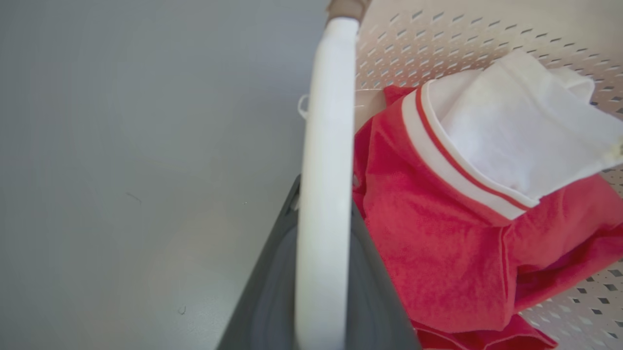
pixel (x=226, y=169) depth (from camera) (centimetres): 17.2
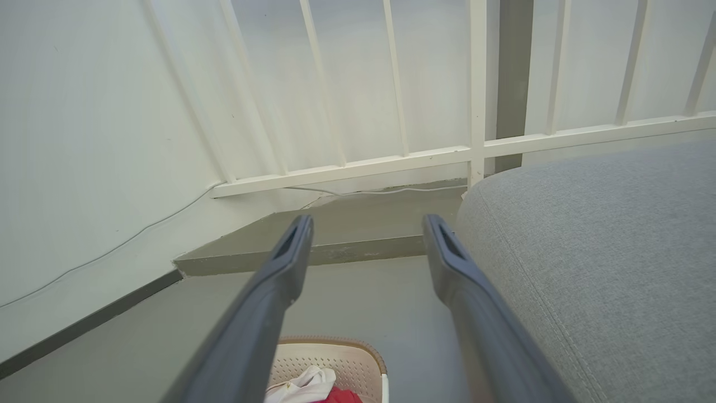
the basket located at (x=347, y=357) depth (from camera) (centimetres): 45.6
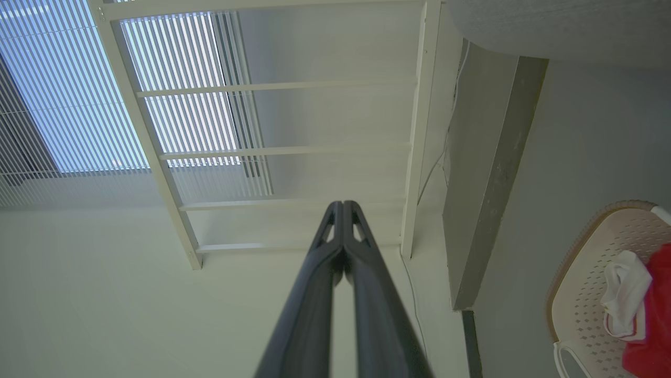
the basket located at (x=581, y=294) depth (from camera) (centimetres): 38.6
